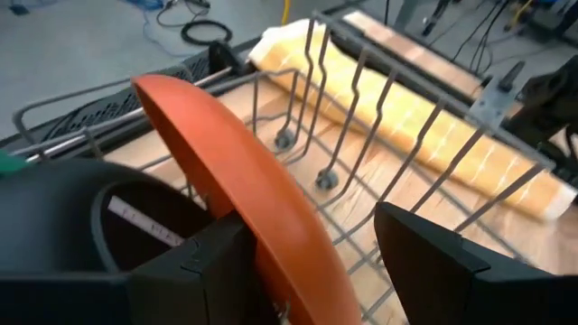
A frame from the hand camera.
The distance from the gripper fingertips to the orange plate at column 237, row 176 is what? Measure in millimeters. About 36 mm
